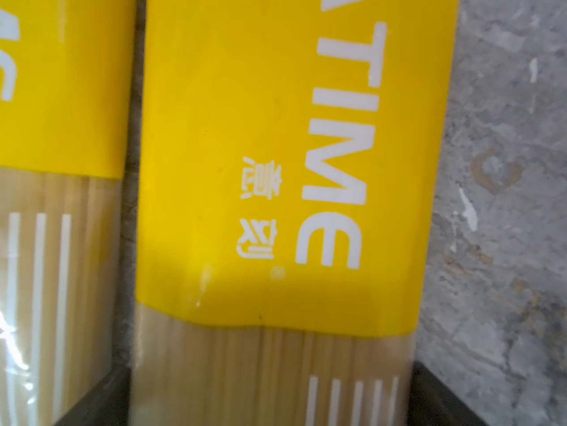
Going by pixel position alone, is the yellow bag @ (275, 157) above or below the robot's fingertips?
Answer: above
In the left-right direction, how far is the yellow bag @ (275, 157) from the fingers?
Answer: right: 0.3 cm
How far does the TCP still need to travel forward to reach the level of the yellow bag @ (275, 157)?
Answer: 0.5 cm
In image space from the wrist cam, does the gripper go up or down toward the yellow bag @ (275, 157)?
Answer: up
